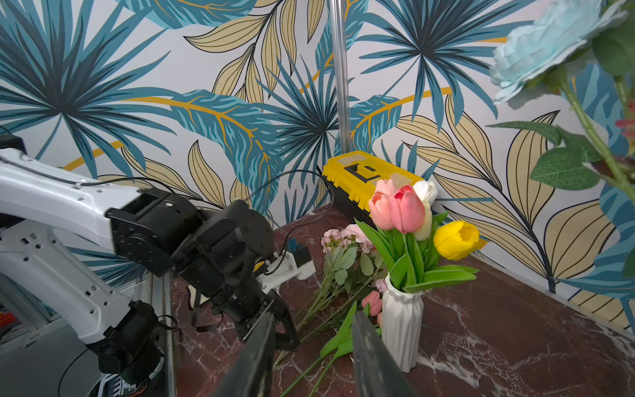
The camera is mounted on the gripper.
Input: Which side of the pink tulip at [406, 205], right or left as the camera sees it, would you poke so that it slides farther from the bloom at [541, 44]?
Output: right
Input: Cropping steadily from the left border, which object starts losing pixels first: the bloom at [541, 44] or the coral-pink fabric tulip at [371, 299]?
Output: the coral-pink fabric tulip
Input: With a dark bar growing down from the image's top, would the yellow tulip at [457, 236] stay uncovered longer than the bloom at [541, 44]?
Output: yes
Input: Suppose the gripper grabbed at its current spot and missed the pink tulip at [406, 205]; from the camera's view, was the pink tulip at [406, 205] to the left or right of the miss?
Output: right
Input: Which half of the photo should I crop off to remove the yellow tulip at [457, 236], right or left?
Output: right
